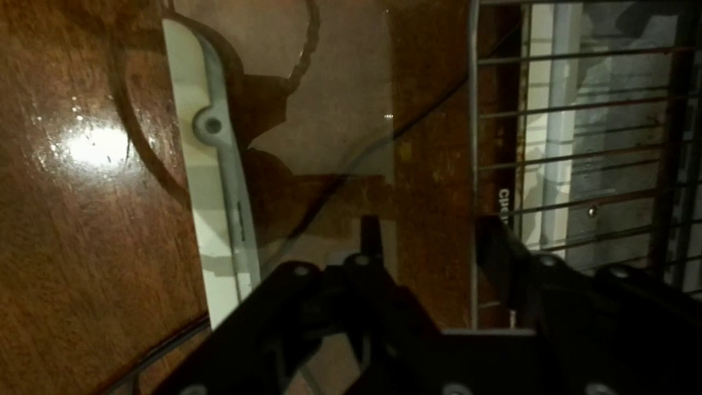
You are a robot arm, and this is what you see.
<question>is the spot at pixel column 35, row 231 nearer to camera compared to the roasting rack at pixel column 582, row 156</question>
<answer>Yes</answer>
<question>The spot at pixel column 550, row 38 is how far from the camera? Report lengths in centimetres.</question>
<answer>19.2 centimetres</answer>
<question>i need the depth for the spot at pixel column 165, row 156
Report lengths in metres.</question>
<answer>0.187 metres</answer>
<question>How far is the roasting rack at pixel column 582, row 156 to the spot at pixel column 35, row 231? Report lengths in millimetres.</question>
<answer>273 millimetres</answer>
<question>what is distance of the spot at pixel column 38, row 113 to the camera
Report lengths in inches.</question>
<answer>6.6 inches</answer>
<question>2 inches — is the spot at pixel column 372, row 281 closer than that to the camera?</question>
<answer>No</answer>
